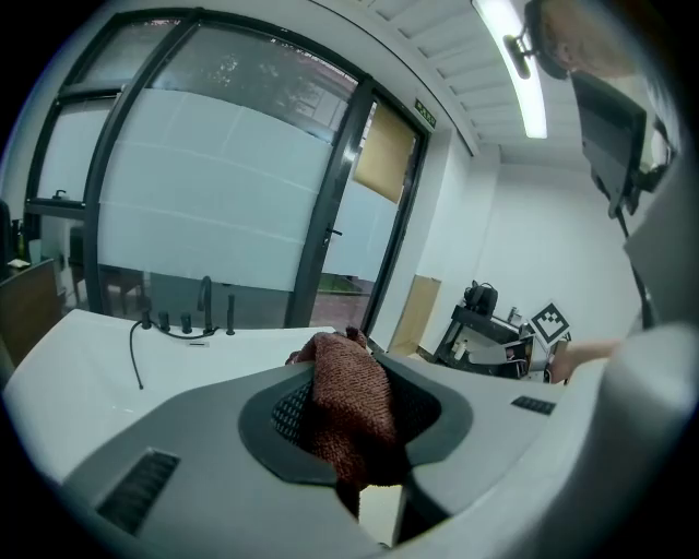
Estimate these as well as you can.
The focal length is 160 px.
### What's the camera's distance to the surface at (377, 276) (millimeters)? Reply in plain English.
The camera is separated from the surface at (377, 276) by 1680 mm.

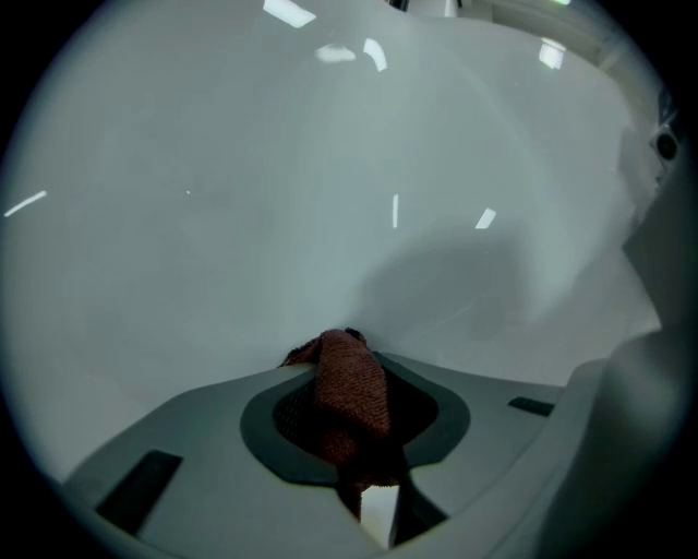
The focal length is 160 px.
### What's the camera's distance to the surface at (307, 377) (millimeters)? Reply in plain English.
The camera is separated from the surface at (307, 377) by 71 mm.

